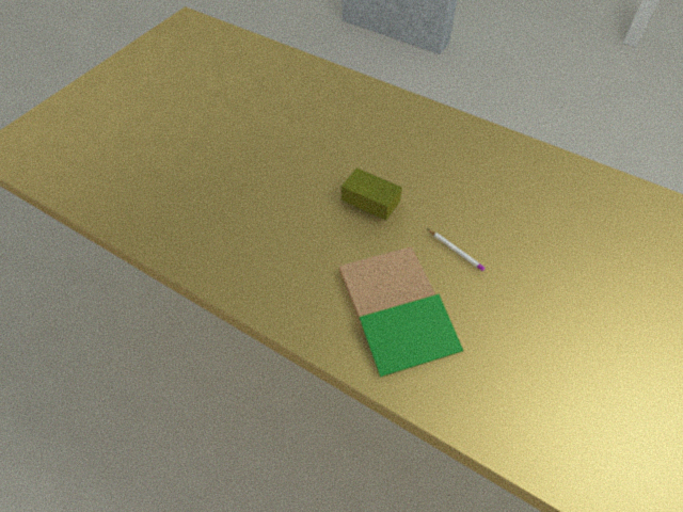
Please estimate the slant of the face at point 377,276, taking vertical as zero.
90°
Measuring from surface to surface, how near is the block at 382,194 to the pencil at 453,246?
61 mm
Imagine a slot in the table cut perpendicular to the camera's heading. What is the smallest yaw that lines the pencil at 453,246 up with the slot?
45°
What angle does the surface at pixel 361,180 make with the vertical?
90°
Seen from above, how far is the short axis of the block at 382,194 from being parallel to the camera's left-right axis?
59°
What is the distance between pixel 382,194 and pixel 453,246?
130 mm
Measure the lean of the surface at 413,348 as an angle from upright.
81°
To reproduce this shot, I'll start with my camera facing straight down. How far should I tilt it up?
36°
